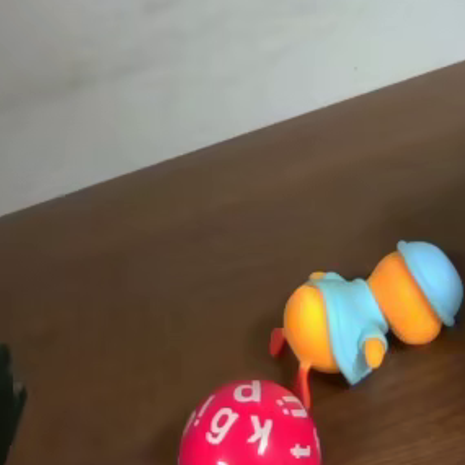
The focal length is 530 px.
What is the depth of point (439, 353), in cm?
28.8
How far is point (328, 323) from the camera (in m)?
0.277
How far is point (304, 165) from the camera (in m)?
0.517
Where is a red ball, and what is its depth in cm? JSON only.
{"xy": [250, 433], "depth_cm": 21.2}
